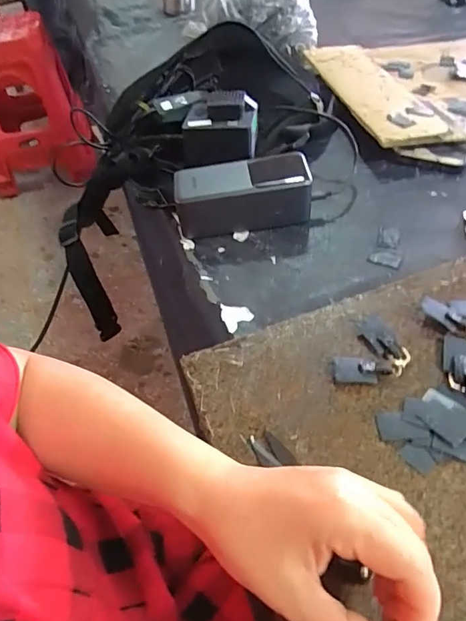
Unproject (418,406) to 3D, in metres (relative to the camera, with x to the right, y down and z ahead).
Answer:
(0.119, 0.062, 0.304)

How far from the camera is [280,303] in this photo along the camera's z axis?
16.00 inches

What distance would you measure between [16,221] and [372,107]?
1.812 meters

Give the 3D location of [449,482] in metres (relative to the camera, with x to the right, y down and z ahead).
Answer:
(0.127, 0.102, 0.278)

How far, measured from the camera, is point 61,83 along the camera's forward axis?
188.5 cm

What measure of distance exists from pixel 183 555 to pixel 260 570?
234 mm

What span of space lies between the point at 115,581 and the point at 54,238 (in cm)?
169.0

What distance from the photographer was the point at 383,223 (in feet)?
1.507

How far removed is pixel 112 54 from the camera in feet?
2.750

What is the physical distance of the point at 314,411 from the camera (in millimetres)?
315

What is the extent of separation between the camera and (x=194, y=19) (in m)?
0.878

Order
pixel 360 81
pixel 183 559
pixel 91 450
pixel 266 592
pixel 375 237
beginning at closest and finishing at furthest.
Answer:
pixel 266 592 → pixel 91 450 → pixel 183 559 → pixel 375 237 → pixel 360 81

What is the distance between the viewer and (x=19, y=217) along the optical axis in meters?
1.999

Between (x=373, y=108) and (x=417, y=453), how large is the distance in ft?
1.366

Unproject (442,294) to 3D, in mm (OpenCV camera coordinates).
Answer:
(165, -12, 377)

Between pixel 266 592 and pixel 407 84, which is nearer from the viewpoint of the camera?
pixel 266 592

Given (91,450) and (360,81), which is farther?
(360,81)

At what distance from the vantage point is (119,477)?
25.0 centimetres

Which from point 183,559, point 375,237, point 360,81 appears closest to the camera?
point 183,559

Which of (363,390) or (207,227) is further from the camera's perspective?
(207,227)

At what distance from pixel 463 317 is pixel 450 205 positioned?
0.172 m

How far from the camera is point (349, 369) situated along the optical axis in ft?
1.075

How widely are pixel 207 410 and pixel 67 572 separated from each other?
129 millimetres
